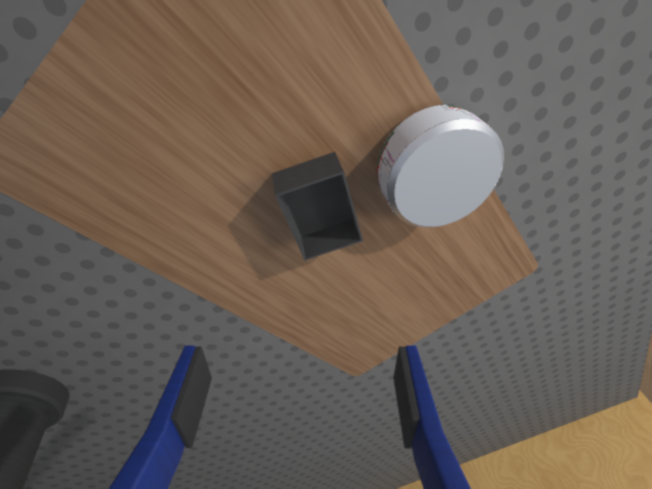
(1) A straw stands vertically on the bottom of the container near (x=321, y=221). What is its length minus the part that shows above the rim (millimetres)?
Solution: 28
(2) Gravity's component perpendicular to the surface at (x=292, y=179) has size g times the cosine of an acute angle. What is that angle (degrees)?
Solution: 90
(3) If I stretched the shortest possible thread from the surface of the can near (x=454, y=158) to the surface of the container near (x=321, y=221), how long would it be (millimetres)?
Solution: 24
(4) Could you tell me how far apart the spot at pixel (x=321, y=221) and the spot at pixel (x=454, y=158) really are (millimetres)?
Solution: 112
